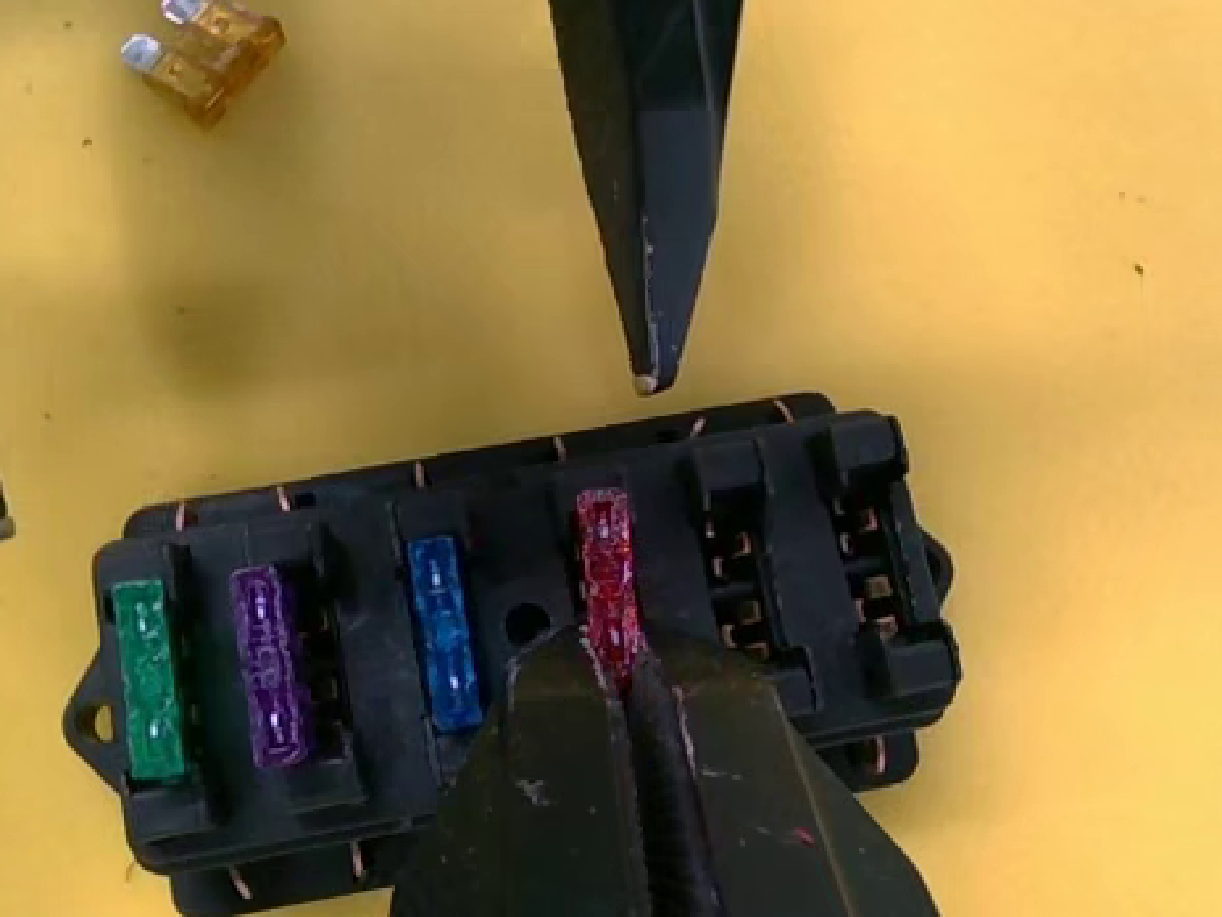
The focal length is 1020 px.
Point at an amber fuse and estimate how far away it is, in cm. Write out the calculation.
Position in the image: (201, 56)
Endpoints: (163, 90), (241, 3)
Size in the image = √((241 - 163)² + (90 - 3)²) = 117 px
Real size ≈ 1.8 cm
Distance from the camera = focal length · real size / size in the image = 1020 · 1.8 / 117 = 15.7 cm
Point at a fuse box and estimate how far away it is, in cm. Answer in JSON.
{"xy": [372, 633], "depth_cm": 11.8}
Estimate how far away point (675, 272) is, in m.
0.102
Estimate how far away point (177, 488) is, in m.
0.139
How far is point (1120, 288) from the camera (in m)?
0.143
